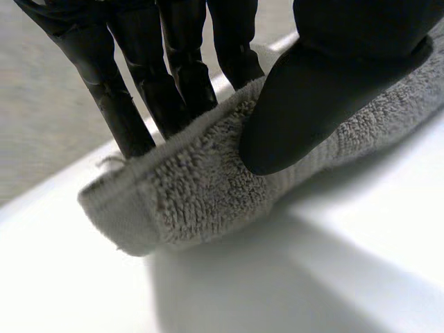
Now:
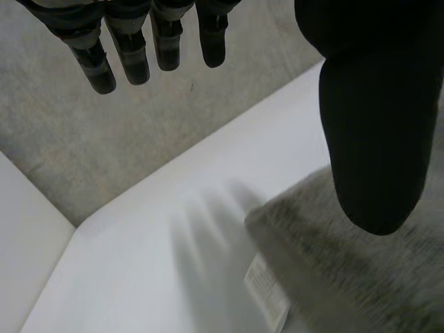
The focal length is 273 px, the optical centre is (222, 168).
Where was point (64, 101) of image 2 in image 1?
out of view
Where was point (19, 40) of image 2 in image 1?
out of view
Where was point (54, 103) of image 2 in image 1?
out of view
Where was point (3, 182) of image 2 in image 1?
out of view
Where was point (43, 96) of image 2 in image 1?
out of view
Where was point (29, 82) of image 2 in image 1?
out of view
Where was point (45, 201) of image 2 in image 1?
out of view
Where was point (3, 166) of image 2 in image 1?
out of view
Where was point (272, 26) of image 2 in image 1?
out of view
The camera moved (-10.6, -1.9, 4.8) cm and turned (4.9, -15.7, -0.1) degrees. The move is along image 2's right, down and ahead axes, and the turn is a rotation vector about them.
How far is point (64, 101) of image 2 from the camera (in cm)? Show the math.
Same point in image 1: out of view, so can't triangulate
Estimated depth ≈ 52.2 cm
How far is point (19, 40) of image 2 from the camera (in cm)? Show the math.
Same point in image 1: out of view, so can't triangulate
Estimated depth ≈ 49.2 cm
